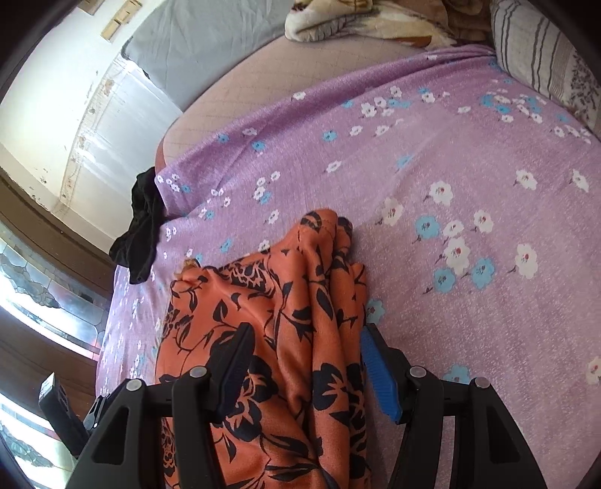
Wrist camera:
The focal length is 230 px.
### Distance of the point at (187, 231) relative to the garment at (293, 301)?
40.5 centimeters.

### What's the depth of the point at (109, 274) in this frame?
96.8 centimeters.

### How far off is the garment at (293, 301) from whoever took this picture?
13.8 centimeters.

